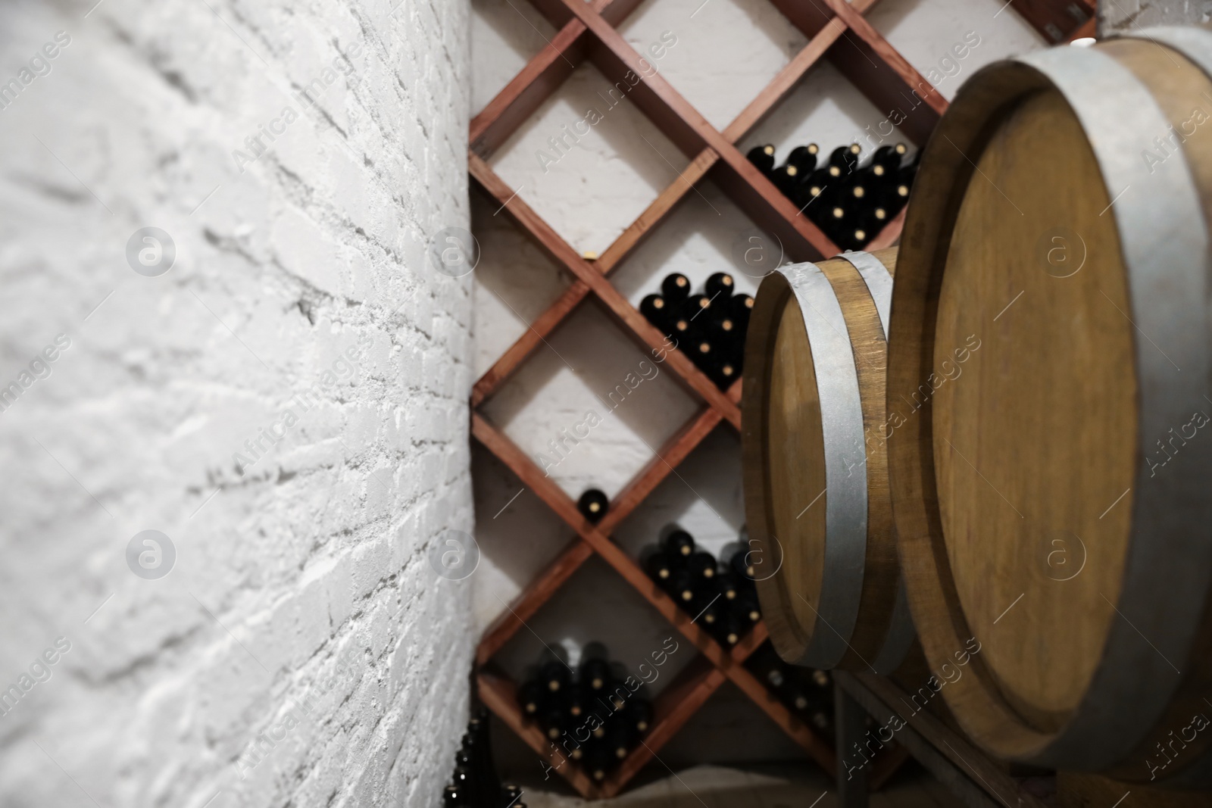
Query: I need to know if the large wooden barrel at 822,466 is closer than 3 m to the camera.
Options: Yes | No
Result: Yes
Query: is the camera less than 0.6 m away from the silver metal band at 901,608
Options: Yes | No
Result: No
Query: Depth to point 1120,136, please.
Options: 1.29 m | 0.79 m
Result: 0.79 m
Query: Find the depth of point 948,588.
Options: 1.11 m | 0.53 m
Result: 1.11 m
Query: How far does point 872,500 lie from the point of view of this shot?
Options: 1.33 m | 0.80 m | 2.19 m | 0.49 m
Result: 1.33 m
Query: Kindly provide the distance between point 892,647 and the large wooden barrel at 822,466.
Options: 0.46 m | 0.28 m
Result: 0.28 m
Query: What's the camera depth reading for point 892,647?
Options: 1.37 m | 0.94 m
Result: 1.37 m
